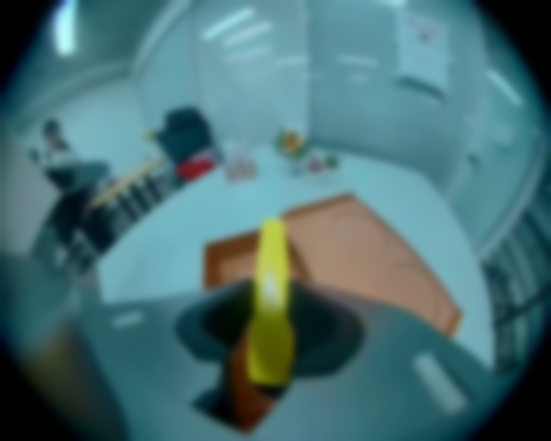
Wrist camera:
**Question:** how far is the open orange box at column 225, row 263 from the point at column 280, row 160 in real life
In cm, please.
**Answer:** 36 centimetres

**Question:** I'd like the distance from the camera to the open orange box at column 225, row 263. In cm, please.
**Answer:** 21 centimetres

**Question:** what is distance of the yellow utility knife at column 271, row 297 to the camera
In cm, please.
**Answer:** 10 centimetres

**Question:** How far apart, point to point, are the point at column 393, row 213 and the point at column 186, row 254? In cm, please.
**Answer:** 49 centimetres

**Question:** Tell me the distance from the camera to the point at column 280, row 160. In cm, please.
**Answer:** 43 centimetres

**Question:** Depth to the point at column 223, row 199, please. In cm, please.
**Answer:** 36 centimetres

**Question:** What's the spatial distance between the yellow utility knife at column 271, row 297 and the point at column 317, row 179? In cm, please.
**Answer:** 33 centimetres

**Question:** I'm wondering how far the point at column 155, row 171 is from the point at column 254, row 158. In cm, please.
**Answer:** 360 centimetres

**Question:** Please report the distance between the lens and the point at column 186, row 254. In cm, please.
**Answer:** 23 centimetres

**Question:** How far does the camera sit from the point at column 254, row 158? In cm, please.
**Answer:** 60 centimetres

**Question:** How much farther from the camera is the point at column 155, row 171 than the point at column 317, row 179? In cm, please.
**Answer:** 218 centimetres

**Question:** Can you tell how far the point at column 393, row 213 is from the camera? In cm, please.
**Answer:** 27 centimetres

